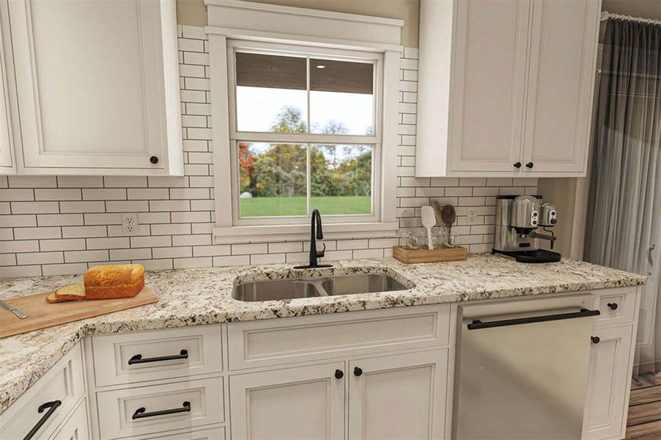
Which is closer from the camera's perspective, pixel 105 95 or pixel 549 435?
pixel 105 95

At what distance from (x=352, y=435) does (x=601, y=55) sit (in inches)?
106

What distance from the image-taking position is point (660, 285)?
2592mm

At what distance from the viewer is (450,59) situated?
1.82 meters

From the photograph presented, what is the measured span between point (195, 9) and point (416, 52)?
4.03 ft

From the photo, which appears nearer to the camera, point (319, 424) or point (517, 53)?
point (319, 424)

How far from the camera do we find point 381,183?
2176mm

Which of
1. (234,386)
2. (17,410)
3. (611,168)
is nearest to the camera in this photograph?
(17,410)

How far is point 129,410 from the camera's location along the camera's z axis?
1312mm

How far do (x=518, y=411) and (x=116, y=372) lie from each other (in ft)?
5.60

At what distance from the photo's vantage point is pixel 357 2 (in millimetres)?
2025

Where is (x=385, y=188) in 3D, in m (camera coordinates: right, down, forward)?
(0.33, -0.19, 2.16)

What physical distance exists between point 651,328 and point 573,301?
1586 millimetres

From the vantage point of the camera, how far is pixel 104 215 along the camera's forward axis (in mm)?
1825

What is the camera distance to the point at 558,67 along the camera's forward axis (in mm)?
1939

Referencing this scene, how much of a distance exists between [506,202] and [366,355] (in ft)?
4.37

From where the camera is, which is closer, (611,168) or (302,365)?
(302,365)

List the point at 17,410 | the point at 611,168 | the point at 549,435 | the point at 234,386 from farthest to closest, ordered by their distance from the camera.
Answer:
the point at 611,168 → the point at 549,435 → the point at 234,386 → the point at 17,410

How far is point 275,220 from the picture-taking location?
2.10 metres

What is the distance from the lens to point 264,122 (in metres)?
2.05

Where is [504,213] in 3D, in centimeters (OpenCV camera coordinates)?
(107, -4, 222)

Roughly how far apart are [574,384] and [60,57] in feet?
8.71

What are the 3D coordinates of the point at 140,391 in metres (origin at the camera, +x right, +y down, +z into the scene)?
(-0.68, 0.62, 1.30)
